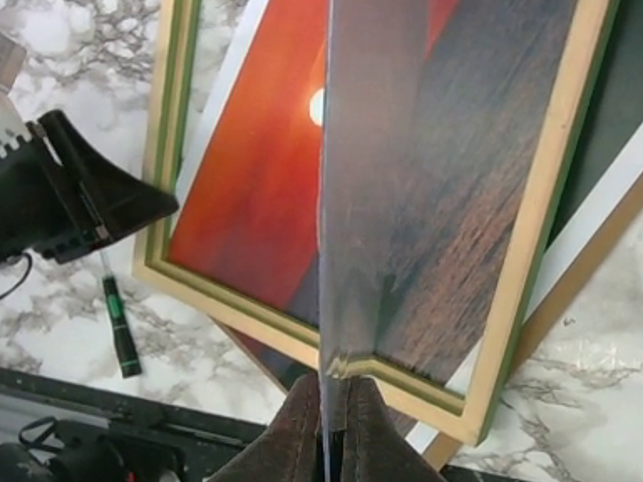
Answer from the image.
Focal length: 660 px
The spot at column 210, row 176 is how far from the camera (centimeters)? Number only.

54.1

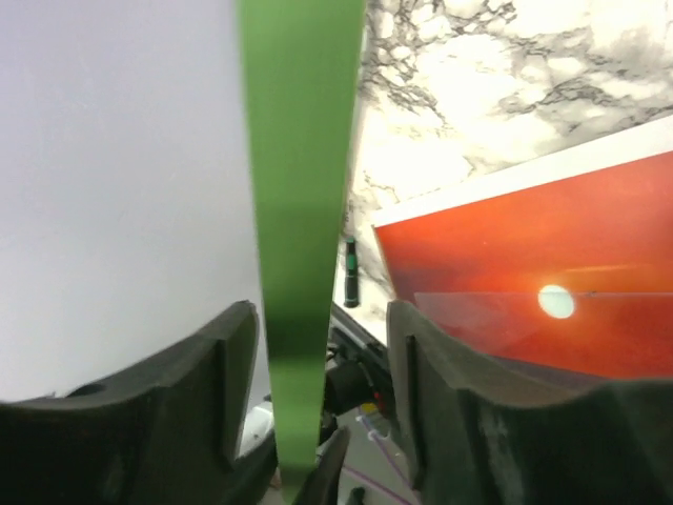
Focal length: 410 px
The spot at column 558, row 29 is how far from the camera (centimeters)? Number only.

23.3

